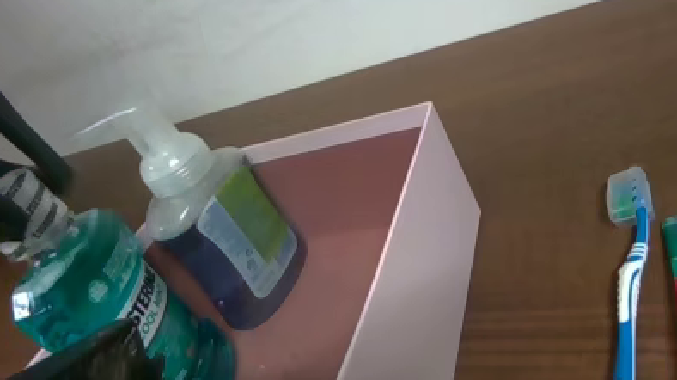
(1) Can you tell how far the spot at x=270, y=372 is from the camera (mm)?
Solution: 359 millimeters.
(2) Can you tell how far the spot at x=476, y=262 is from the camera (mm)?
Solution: 343 millimeters.
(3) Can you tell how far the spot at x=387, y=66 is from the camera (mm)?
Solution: 654 millimeters.
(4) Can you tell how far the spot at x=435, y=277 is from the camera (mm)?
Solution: 290 millimeters.
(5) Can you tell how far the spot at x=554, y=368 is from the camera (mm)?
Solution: 265 millimeters.
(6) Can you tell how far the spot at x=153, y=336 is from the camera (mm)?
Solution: 96 millimeters.
